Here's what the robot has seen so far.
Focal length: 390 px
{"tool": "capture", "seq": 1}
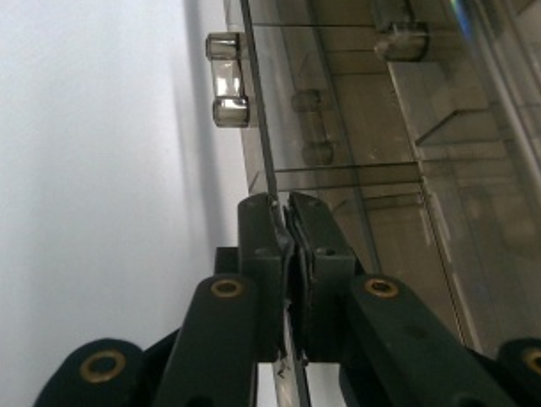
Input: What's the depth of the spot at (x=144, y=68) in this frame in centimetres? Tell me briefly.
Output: Maybe 18.6 cm.
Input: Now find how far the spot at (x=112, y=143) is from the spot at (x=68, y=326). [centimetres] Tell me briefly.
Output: About 8.0 cm.
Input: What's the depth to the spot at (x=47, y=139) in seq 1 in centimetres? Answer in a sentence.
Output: It's roughly 16.6 cm from the lens.
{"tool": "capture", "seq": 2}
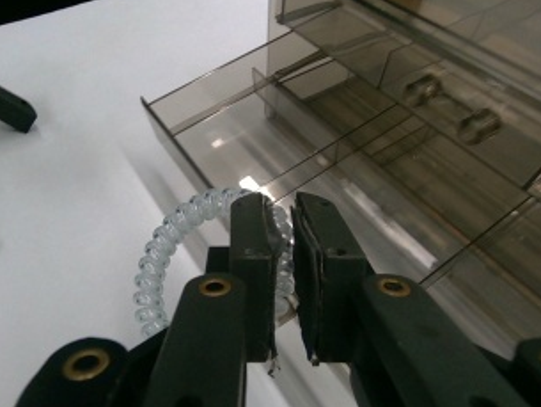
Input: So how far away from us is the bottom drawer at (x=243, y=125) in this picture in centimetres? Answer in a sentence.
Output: It's 26.8 cm away.
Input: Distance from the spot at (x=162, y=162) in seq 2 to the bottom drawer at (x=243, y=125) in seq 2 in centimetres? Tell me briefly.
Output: Just about 6.3 cm.
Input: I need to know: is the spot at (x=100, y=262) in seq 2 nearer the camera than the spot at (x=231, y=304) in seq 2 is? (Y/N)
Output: N
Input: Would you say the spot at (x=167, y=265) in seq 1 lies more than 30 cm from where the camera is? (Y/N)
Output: N
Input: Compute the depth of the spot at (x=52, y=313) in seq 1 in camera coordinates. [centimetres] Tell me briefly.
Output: 14.5 cm.
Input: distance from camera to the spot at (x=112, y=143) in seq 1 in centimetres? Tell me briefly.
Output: Approximately 17.1 cm.
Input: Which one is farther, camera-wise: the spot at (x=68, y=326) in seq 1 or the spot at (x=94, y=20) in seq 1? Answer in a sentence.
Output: The spot at (x=94, y=20) in seq 1 is the more distant one.
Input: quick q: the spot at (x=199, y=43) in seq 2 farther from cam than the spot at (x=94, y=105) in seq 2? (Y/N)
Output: Y
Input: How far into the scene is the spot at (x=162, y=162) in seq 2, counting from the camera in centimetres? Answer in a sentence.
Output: It's 24.5 cm away.
